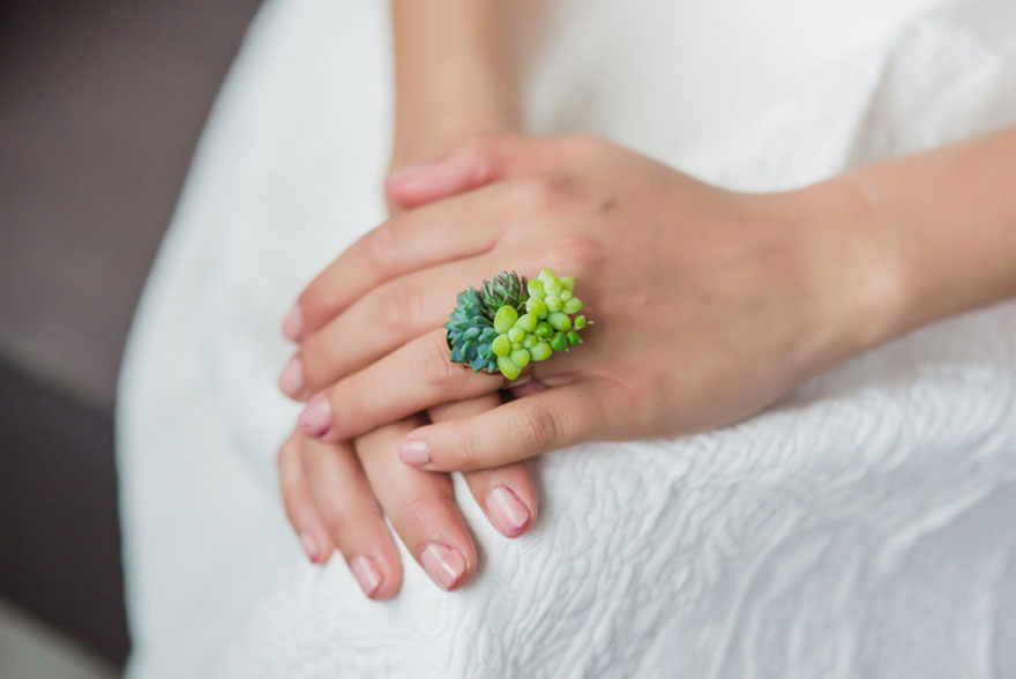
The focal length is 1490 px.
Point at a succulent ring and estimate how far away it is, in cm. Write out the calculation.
Position in the image: (515, 322)
Edges: (448, 342), (581, 303)
Apparent size = √((581 - 448)² + (342 - 303)²) = 139 px
Actual size ≈ 3.8 cm
Depth = focal length · actual size / apparent size = 1490 · 3.8 / 139 = 40.7 cm
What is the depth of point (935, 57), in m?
0.51
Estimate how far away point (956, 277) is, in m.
0.46
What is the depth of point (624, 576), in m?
0.45
